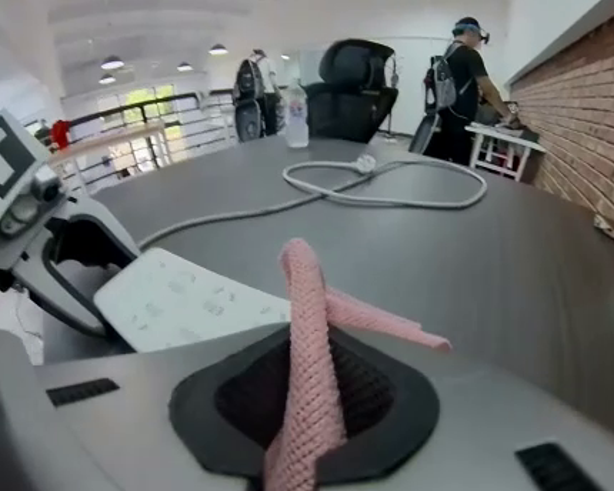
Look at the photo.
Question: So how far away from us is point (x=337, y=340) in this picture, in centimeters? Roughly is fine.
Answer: 9 centimeters.

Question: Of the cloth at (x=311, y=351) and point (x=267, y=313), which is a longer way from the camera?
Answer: Point (x=267, y=313).

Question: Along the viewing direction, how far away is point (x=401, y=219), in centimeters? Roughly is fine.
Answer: 29 centimeters.

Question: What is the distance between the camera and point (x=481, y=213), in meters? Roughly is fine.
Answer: 0.30 meters.

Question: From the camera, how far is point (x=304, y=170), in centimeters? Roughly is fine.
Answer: 44 centimeters.

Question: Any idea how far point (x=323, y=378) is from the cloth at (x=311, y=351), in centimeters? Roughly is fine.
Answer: 1 centimeter.

